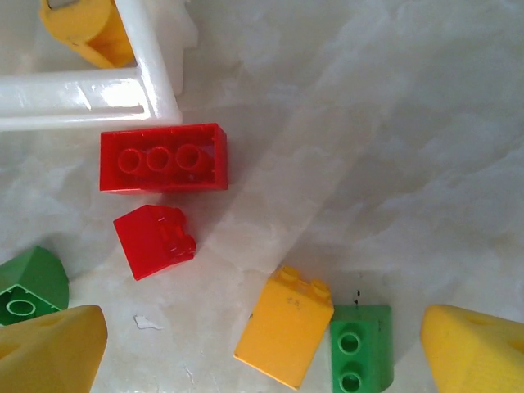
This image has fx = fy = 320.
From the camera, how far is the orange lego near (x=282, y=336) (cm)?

approximately 13.8 cm

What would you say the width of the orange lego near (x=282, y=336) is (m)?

approximately 0.031 m

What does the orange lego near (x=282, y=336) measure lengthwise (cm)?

approximately 4.4 cm

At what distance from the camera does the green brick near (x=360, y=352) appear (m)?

approximately 0.134 m

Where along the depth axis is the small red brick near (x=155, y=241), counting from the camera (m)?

approximately 0.151 m

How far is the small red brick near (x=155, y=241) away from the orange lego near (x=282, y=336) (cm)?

approximately 7.2 cm

